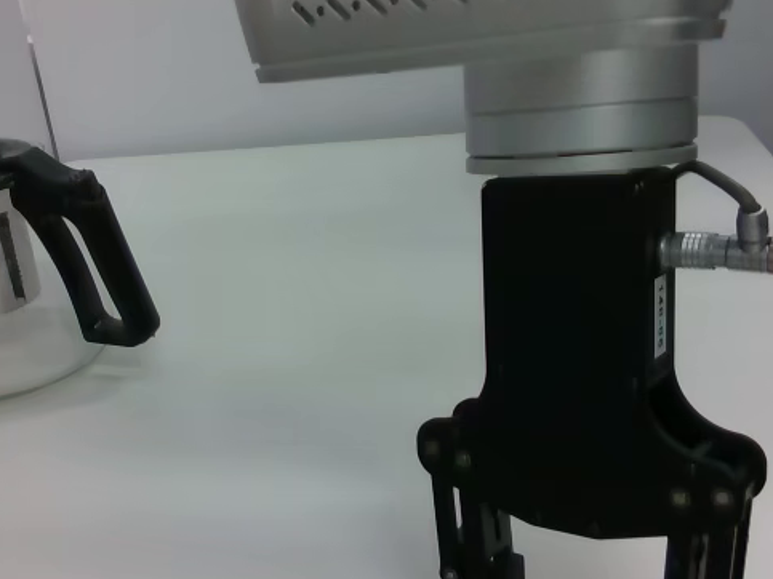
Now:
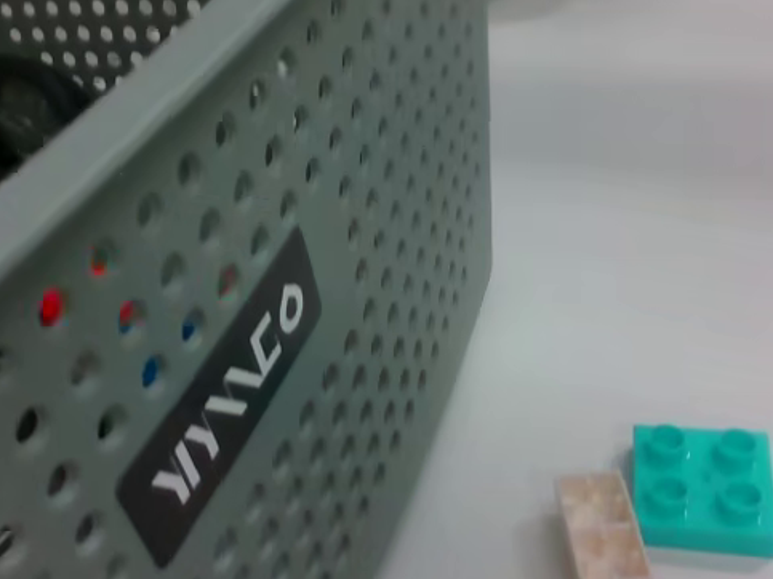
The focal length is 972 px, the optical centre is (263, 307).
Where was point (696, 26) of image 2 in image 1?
[223, 407]
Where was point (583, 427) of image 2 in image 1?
out of view
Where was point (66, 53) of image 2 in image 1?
out of view
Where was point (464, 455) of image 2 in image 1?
out of view
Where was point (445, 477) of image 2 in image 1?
out of view
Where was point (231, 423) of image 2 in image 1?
out of view
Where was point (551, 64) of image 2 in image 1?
[97, 451]
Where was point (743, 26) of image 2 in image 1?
[259, 406]
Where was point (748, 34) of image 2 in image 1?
[261, 414]
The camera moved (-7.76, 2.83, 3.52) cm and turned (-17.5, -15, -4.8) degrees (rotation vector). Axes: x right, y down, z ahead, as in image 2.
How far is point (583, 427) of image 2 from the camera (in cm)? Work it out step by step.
In image 1: out of view, so can't triangulate
Depth by eye ≈ 26.3 cm
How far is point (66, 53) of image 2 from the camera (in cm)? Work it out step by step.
In image 1: out of view, so can't triangulate
Depth by eye ≈ 37.2 cm
